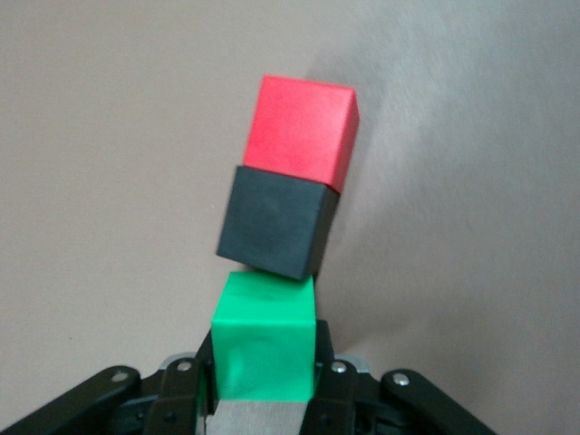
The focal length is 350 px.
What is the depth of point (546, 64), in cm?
14.6
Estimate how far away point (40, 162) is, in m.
0.212
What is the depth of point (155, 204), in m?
0.190
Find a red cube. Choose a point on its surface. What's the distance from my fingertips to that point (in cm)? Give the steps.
Where the fingertips would meet: pixel (270, 354), depth ≈ 16.4 cm
Red cube: pixel (304, 124), depth ≈ 13.6 cm
Forward = object depth - fingertip depth = 13.6 - 16.4 = -2.8 cm
Right of the fingertips ≈ 1.5 cm
Down from the fingertips ≈ -10.0 cm
Total distance = √(forward² + right² + down²) = √((-2.8)² + 1.5² + (-10.0)²) = 10.5 cm
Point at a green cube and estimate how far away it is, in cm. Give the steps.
Pixel: (265, 317)
Edges: (212, 336), (314, 336)
Size in pixels = 314 - 212 = 102 px
Real size ≈ 3.4 cm
Distance from the camera = focal length × real size / size in pixels = 350 × 3.4 / 102 = 11.7 cm
